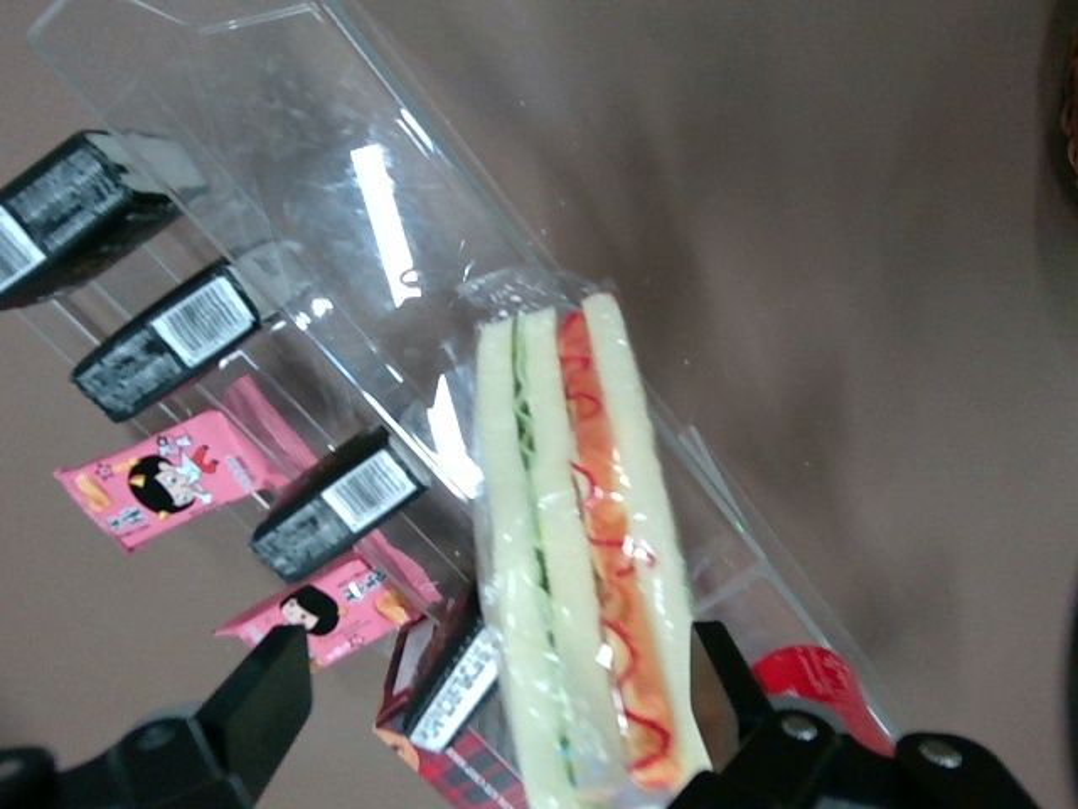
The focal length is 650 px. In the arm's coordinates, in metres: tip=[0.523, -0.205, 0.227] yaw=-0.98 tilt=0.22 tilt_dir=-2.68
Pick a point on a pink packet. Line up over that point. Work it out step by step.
Pink packet: pixel (199, 464)
Where the gripper would land: (512, 578)
Error right in the image ≈ -0.171 m
Error up in the image ≈ -0.033 m (measured parallel to the ground, though from here the point appears above the landing spot)
Image right, in the arm's axes = (cos(yaw), sin(yaw)) = (cos(-0.98), sin(-0.98)) = (0.557, -0.830)
Image up, in the arm's axes = (-sin(yaw), cos(yaw)) = (0.830, 0.557)
Move = error right × image right + error up × image up = -0.171 × (0.557, -0.830) + (-0.033) × (0.830, 0.557) = (-0.123, 0.124) m
Goal = tip + move = (0.523, -0.205) + (-0.123, 0.124) = (0.400, -0.081) m
Length of the move = √((-0.123)² + 0.124²) = 0.175 m
Lined up already (within 0.02 m)? 0.175 ≥ 0.02, so no
